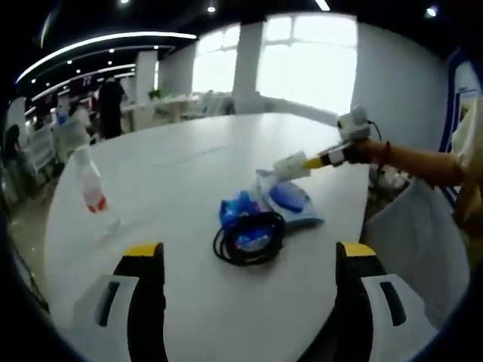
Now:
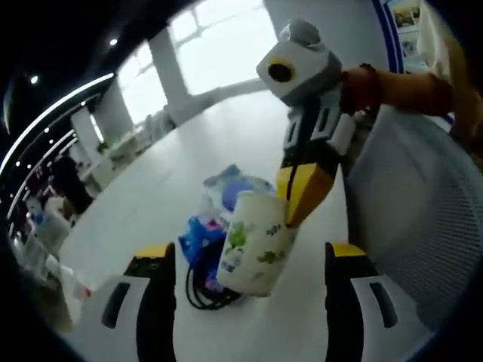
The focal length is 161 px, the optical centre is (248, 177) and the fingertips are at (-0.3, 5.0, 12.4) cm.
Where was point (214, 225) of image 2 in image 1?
[256, 205]
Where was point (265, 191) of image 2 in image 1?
[304, 201]
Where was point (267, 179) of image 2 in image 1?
[307, 194]
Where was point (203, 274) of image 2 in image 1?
[234, 236]
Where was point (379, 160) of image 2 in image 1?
[395, 215]
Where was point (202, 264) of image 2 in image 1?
[234, 230]
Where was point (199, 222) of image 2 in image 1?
[248, 196]
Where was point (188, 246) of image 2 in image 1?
[226, 212]
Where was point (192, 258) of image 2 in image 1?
[227, 222]
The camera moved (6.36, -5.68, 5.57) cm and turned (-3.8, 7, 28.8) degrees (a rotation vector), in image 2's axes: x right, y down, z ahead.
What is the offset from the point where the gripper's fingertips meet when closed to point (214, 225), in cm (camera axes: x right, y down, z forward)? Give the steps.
In image 1: (256, 205)
Lens distortion: too large to triangulate
Depth by eye ≈ 29.4 cm
Right of the camera ≈ -6.4 cm
Down from the camera ≈ 9.4 cm
From the fingertips = (right, down, depth) − fingertips = (-6.4, 9.4, 29.4) − (-0.3, 5.0, 12.4) = (-6.1, 4.4, 17.0) cm
Between the fingers? no
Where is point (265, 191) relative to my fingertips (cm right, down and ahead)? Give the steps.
In image 1: (304, 201)
Lens distortion: small
With the camera's turn undone = (304, 201) rotated by (3.8, -7, -28.8) degrees = (285, 166)
Parallax in y = 166 − 191 = -25 px
Pixels from centre = 166 − 177 = -11 px
Depth = (focal length × move down − pixels from centre × move ahead) ÷ parallax = (161 × (-5.68) − (-11) × 5.57) ÷ (-25) = (-914.48 − (-61.27)) ÷ (-25) = -853.21 ÷ (-25) = 34.1 cm
Right of the camera = (x − centre x) × depth ÷ focal length = (265 − 248) × 34.1 ÷ 161 = 3.6 cm
Down from the camera = (y − centre y) × depth ÷ focal length = (191 − 177) × 34.1 ÷ 161 = 3.0 cm
From the fingertips = (right, down, depth) − fingertips = (3.6, 3.0, 34.1) − (-0.3, 5.0, 12.4) = (3.9, -2.0, 21.7) cm
Between the fingers? no
